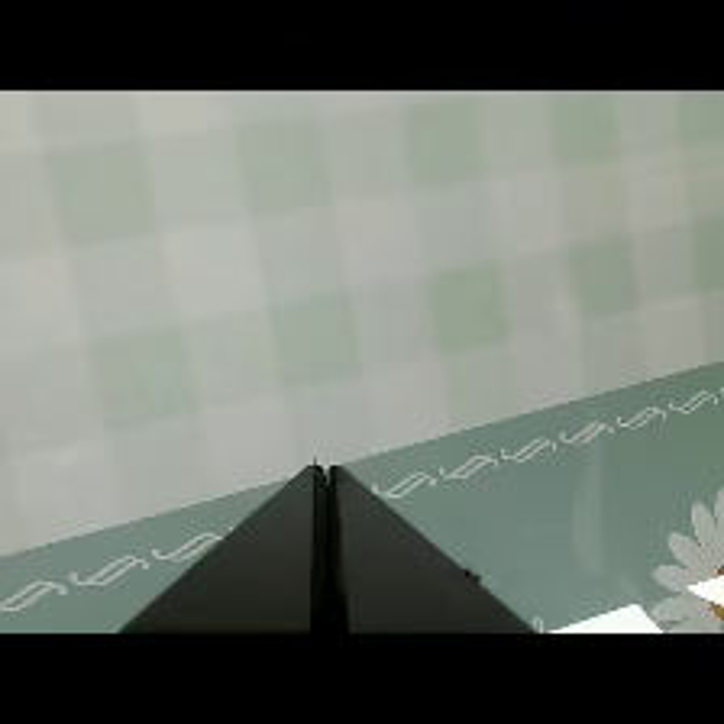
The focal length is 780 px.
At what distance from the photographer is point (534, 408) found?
390 millimetres

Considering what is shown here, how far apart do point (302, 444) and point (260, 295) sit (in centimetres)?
7.0

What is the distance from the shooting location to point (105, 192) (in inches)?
12.34

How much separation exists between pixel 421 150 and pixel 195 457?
17.2 cm

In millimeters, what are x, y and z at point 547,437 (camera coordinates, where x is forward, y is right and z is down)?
(394, 107, 32)

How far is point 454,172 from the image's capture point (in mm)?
362

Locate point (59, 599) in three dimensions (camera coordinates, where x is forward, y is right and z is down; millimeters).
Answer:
(325, -116, 94)

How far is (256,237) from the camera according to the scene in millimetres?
336

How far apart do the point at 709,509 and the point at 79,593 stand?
332 mm

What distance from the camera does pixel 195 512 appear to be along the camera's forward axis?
0.340 meters

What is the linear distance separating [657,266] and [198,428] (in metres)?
0.250

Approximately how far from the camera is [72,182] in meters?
0.309

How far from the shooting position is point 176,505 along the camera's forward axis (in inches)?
13.28

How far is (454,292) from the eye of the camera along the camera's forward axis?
1.211 ft

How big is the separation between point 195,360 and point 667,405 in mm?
252

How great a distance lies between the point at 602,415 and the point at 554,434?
30 mm

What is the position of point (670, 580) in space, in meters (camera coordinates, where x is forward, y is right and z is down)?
(0.426, 0.183, 0.113)

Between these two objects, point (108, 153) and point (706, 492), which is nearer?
point (108, 153)

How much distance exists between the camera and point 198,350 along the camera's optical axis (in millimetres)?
334
